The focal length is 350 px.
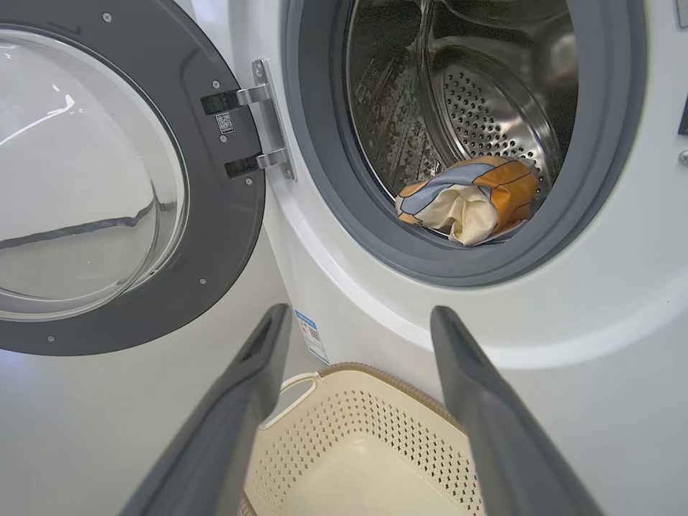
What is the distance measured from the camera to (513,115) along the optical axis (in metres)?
0.496

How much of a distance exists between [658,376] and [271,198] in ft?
1.415

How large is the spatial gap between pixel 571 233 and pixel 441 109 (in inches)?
15.20

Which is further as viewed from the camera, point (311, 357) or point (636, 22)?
point (311, 357)

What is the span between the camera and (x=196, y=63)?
0.351 metres

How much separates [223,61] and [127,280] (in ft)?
0.891

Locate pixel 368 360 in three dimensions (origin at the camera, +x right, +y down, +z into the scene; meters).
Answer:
(0.034, 0.141, 0.485)

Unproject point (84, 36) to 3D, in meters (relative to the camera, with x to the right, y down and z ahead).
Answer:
(-0.239, -0.205, 0.311)

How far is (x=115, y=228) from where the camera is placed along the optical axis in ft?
1.263

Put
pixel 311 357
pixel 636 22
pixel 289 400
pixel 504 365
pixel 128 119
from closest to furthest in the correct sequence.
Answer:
pixel 636 22
pixel 504 365
pixel 128 119
pixel 289 400
pixel 311 357

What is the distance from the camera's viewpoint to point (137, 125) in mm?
356

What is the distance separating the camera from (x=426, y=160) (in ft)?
1.815

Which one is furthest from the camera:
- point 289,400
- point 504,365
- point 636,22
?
point 289,400

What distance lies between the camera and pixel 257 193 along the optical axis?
43.3 cm

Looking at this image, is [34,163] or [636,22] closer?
[636,22]

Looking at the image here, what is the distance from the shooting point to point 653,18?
14.6 centimetres

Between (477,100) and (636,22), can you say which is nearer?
(636,22)

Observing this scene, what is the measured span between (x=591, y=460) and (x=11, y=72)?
59.7cm

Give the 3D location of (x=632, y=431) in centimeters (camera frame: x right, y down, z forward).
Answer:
(19.8, 11.9, 22.8)

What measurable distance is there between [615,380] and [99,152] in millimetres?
486

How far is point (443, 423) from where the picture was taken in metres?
0.380

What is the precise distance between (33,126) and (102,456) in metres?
0.511

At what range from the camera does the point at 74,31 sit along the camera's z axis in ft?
1.009
